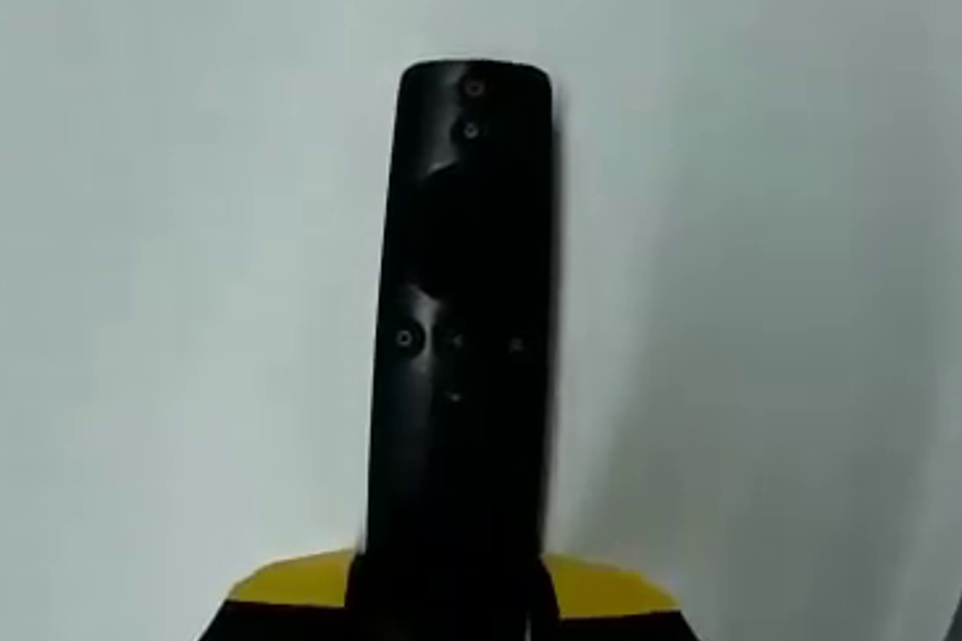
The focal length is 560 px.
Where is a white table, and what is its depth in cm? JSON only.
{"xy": [111, 187], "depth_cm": 14.2}
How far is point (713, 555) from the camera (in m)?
0.12
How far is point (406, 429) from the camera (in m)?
0.11
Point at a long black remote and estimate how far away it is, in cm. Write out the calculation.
Pixel: (463, 342)
Opposite edges: (375, 369), (551, 386)
Apparent size = sqrt((551 - 375)^2 + (386 - 369)^2) = 177 px
Physical size: about 3.6 cm
Depth = focal length * physical size / apparent size = 560 * 3.6 / 177 = 11.4 cm
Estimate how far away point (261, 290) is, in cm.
13.5
